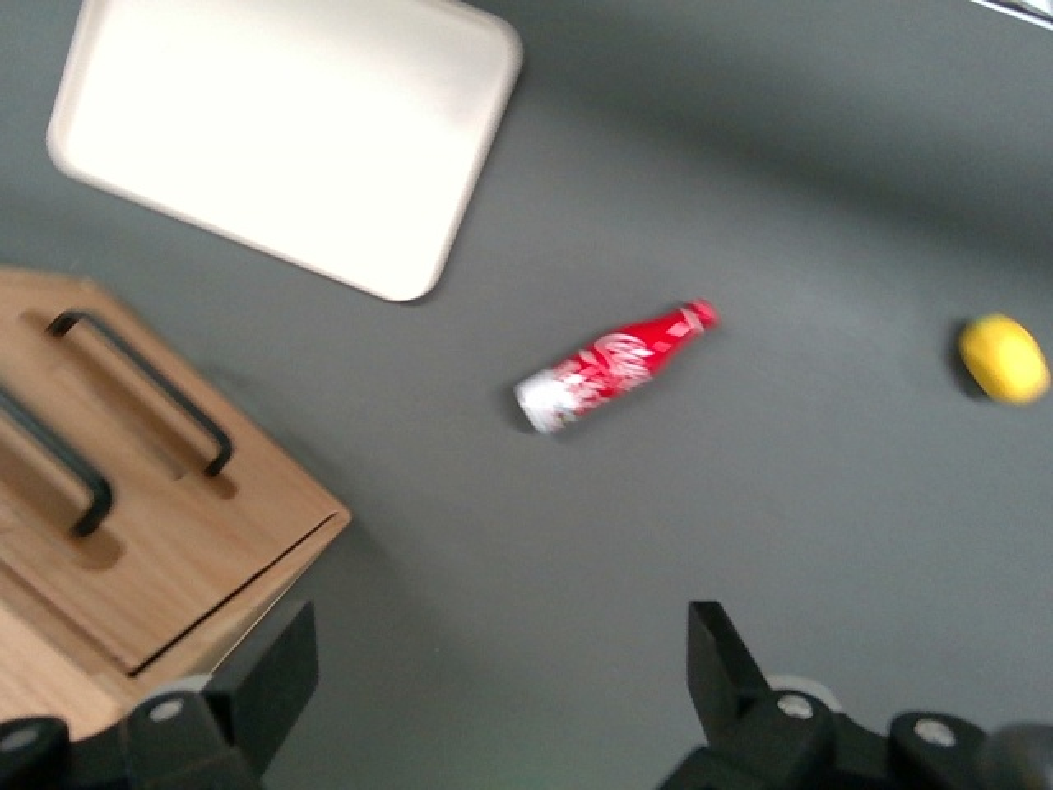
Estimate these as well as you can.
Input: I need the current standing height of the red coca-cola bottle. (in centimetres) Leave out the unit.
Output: 4.3
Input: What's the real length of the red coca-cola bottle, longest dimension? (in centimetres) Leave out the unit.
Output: 19.8
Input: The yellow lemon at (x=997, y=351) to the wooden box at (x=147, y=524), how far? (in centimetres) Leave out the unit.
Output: 69.9
